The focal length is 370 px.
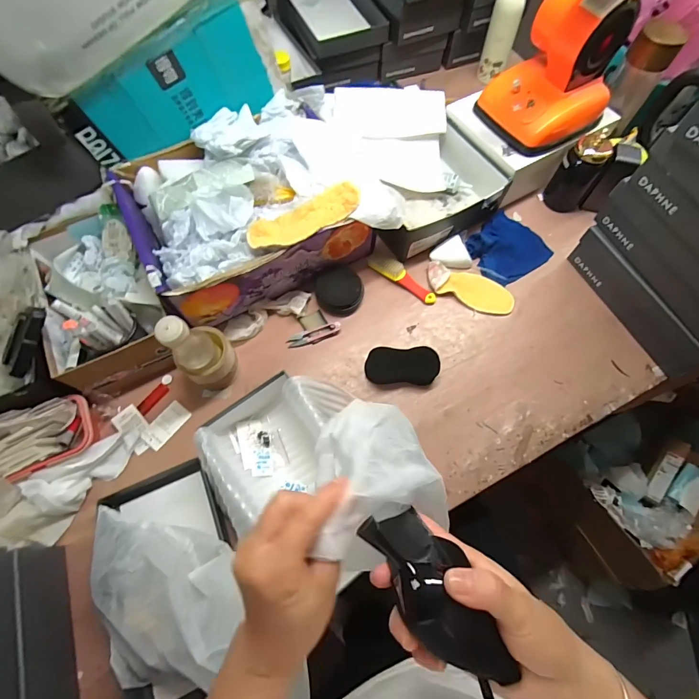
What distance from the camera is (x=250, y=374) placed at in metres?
0.679

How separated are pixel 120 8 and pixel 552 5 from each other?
692mm

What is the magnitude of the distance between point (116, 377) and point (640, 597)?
5.001ft

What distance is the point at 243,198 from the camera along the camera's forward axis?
630mm

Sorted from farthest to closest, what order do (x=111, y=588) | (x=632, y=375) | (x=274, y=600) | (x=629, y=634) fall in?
(x=629, y=634)
(x=632, y=375)
(x=111, y=588)
(x=274, y=600)

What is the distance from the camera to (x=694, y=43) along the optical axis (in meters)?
0.741

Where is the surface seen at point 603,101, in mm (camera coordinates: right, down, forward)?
(498, -487, 731)

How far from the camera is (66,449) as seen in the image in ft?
1.928

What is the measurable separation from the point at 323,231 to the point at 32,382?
1.674 feet

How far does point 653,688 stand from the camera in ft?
3.447

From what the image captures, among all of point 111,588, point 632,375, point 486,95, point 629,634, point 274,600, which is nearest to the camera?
point 274,600

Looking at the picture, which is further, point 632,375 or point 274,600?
point 632,375

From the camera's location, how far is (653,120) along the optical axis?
0.781 metres

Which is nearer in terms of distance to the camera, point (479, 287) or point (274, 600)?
point (274, 600)

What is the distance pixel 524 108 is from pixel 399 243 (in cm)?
34.7

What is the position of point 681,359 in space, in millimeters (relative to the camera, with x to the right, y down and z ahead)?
(567, 17, 636)

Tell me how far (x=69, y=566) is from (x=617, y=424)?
1.219m

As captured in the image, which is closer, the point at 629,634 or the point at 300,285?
the point at 300,285

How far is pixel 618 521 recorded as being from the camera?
836mm

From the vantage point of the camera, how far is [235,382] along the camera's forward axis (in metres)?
0.670

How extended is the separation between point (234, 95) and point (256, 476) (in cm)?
68.0

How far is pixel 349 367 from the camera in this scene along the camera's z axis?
2.272 ft

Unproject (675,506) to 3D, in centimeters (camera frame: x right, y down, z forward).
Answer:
(80.3, 38.6, 91.7)
